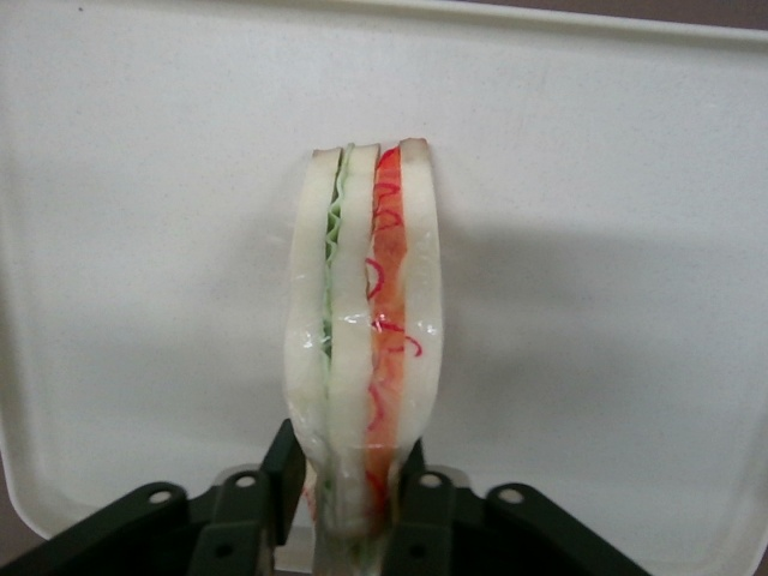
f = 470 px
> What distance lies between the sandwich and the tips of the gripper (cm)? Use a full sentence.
From the fingertips, the distance to the sandwich comes to 5.4 centimetres.
